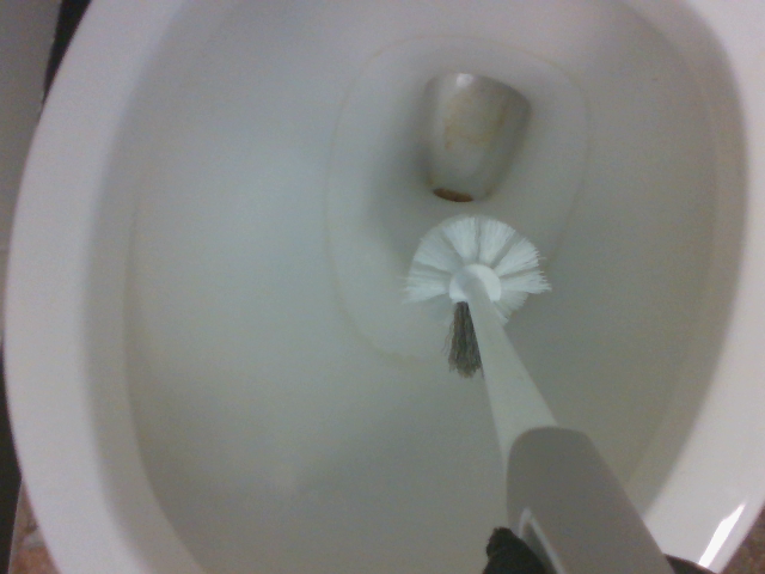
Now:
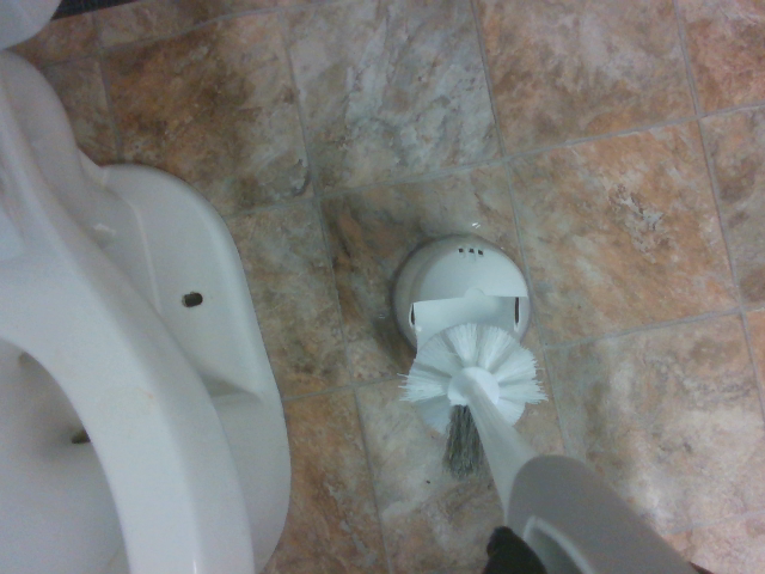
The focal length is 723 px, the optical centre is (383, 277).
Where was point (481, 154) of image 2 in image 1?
out of view
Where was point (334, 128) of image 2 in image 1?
out of view
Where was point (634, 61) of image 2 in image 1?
out of view
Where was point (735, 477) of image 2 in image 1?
out of view
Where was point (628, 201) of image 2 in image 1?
out of view
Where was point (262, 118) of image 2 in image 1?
out of view
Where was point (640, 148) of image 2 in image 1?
out of view
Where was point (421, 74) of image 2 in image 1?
out of view
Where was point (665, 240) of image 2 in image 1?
out of view
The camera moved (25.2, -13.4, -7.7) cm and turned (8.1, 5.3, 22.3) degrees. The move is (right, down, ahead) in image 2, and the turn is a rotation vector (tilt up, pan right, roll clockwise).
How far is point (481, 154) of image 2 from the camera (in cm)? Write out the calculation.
Match in image 1: out of view, so can't triangulate
Estimated depth ≈ 74.6 cm
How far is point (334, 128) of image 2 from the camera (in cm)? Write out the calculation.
Match in image 1: out of view, so can't triangulate
Estimated depth ≈ 75.2 cm
